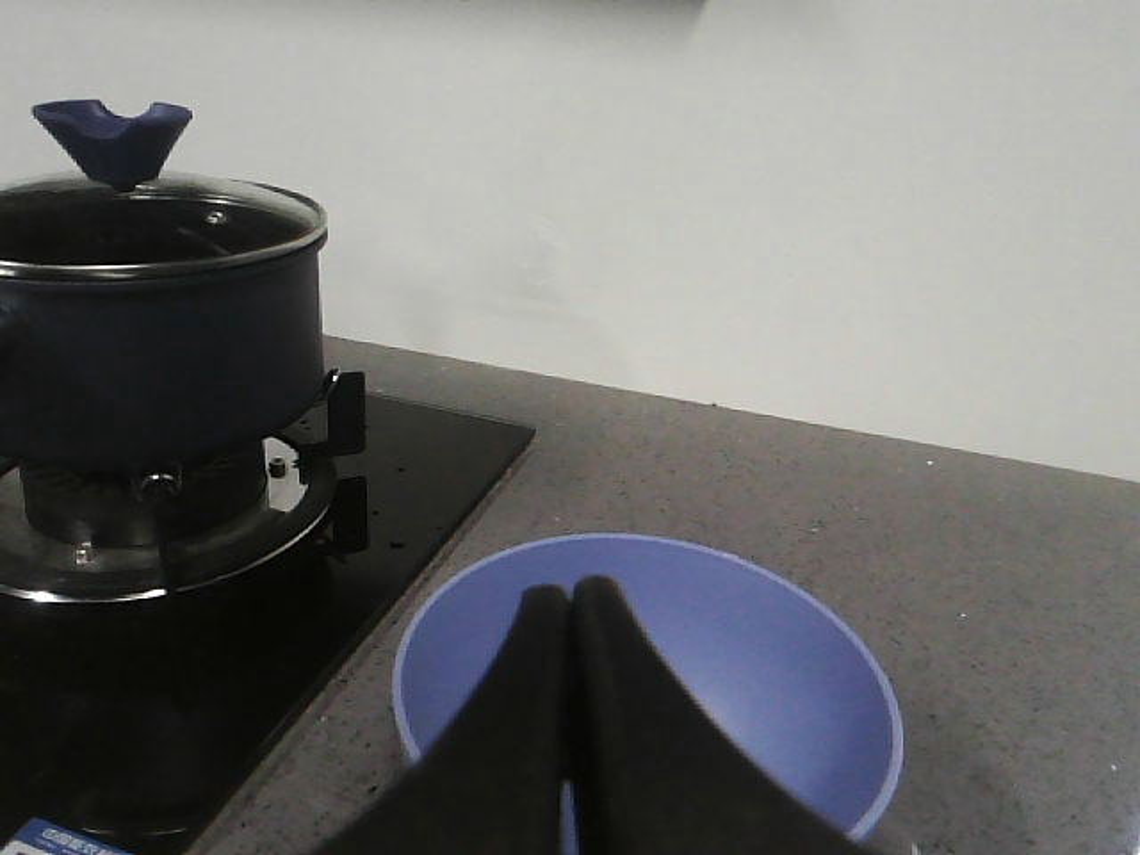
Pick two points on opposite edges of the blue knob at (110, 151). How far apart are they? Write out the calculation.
True size ≈ 3.1 cm
Edge pixels: (110, 185), (112, 112)
Size in the image = √((112 - 110)² + (185 - 112)²) = 73 px
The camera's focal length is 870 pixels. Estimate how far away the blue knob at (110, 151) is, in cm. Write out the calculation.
Depth = focal length · true size / size in the image = 870 · 3.1 / 73 = 36.9 cm
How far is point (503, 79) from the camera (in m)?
0.598
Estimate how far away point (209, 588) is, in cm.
38.9
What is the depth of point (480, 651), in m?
0.306
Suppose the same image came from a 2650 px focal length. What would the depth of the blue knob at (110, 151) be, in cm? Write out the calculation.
Depth = focal length · true size / size in the image = 2650 · 3.1 / 73 = 112.5 cm
